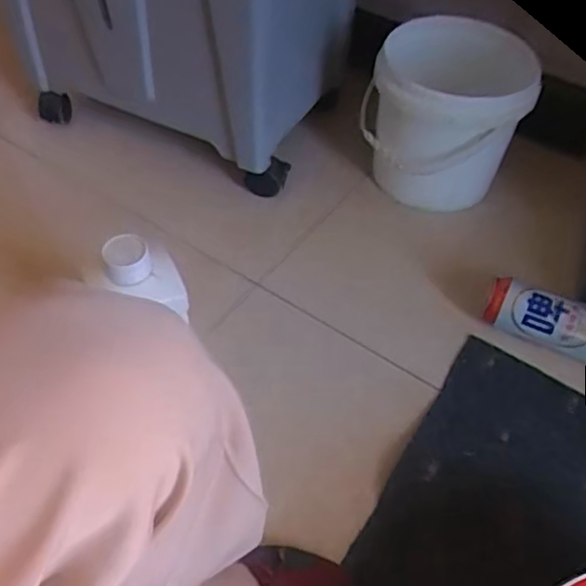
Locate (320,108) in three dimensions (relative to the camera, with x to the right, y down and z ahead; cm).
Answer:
(4.4, -29.5, 100.2)

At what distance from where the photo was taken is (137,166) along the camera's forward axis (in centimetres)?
98.9

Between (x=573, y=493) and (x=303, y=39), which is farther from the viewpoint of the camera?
(x=303, y=39)

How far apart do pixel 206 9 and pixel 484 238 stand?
1.745 feet

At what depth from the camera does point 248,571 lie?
1.765 feet

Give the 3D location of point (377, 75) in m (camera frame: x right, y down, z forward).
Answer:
(0.120, -0.309, 0.891)

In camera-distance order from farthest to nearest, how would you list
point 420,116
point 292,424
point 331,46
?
point 331,46
point 420,116
point 292,424

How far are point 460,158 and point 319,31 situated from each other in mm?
348

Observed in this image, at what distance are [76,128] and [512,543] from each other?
0.88m

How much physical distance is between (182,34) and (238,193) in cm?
25.8

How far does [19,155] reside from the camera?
3.485 ft

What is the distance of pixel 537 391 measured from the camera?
29.12 inches

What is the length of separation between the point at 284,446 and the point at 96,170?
572mm

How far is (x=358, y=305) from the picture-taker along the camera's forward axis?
0.92 metres

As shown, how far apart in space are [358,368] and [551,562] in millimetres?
294

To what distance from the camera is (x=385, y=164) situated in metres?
0.94

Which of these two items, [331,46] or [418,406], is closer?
[418,406]

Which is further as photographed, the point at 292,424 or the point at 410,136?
the point at 410,136

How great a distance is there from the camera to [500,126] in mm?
817

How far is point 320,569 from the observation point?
59.4 cm

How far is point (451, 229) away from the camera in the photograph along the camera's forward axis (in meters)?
0.96

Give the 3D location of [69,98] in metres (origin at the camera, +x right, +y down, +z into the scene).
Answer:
(-0.361, -0.314, 1.012)

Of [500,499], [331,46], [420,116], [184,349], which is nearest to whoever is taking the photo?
[184,349]
